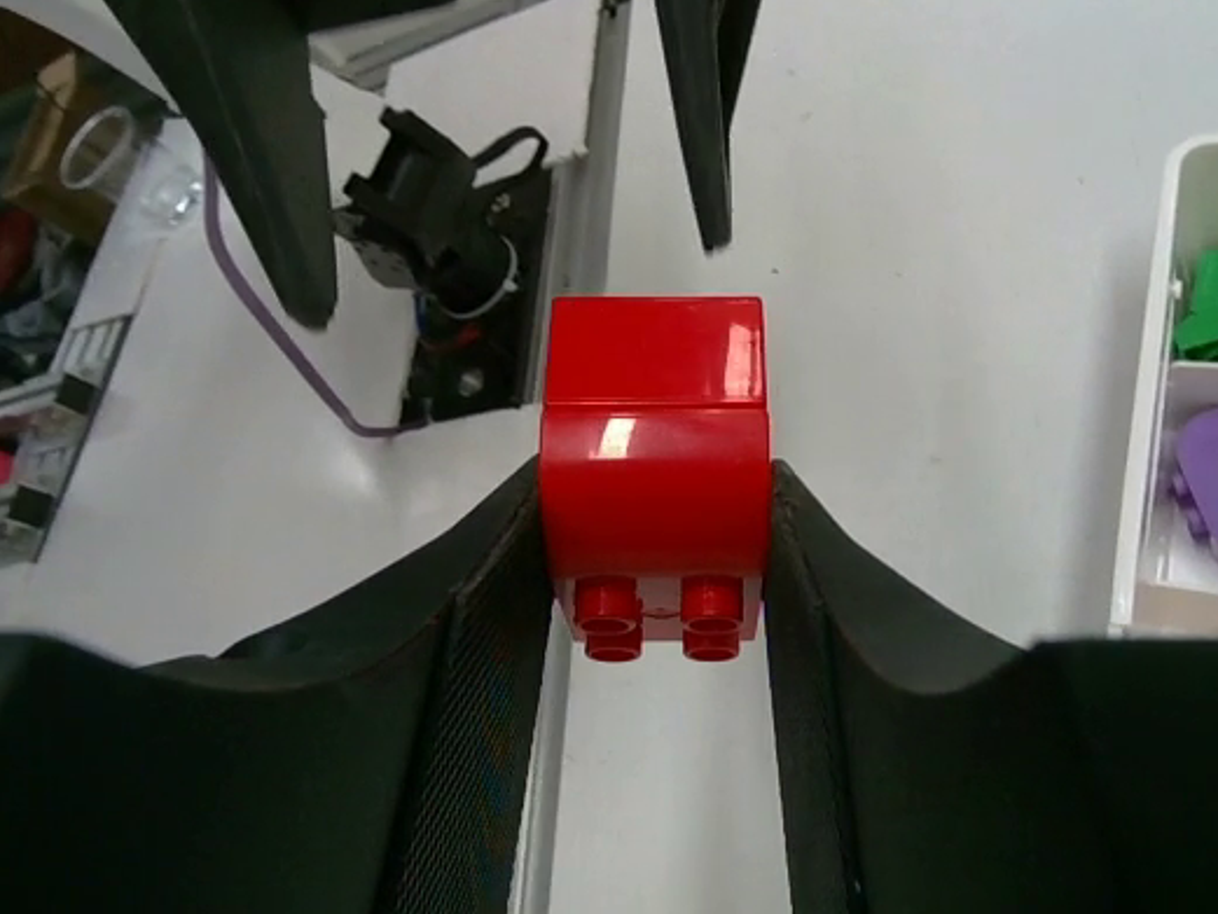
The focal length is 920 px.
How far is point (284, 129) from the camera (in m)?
0.181
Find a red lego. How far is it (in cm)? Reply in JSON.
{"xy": [658, 480], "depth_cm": 12.5}
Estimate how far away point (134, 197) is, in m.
0.904
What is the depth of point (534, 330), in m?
0.611
